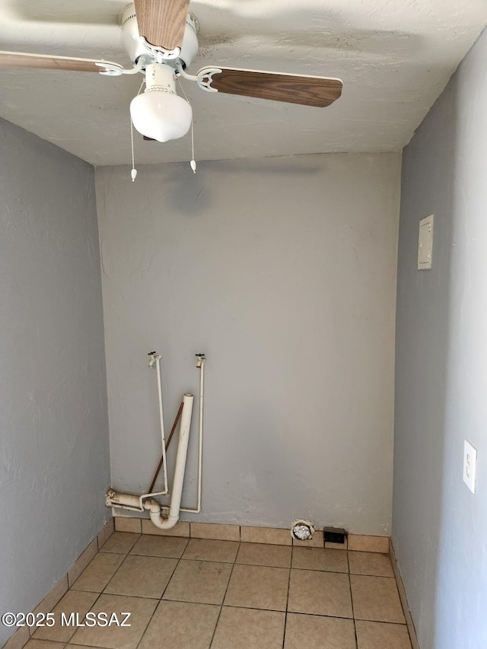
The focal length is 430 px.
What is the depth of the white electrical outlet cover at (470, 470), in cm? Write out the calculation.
Edges: (470, 443), (469, 490)
Real size ≈ 12.2 cm
Size in pixels = √((470 − 469)² + (490 − 443)²) = 47 px
Distance = focal length × real size / size in pixels = 430 × 12.2 / 47 = 111.6 cm
